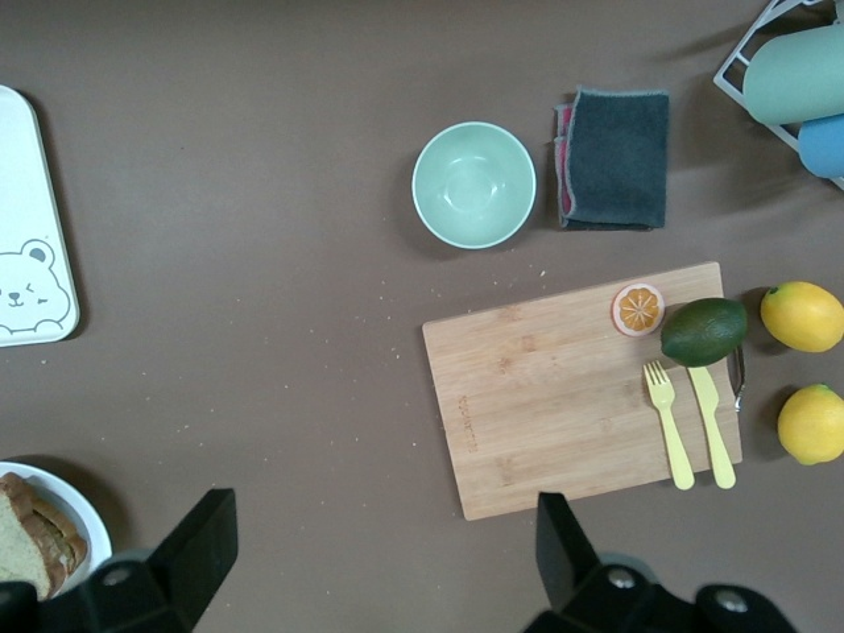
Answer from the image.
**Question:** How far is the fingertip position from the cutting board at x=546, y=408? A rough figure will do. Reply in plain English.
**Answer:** I estimate 434mm.

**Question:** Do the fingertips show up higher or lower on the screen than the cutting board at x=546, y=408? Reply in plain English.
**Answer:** The fingertips are lower in the camera image.

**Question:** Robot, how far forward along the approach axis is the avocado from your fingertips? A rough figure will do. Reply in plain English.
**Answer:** It's 334mm.

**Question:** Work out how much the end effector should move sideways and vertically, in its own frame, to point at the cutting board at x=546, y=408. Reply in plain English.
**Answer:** It's 150mm to the right and 87mm down in the gripper's frame.

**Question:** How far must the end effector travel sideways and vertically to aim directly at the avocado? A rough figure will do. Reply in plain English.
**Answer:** Adjust 290mm to the right and 11mm up.

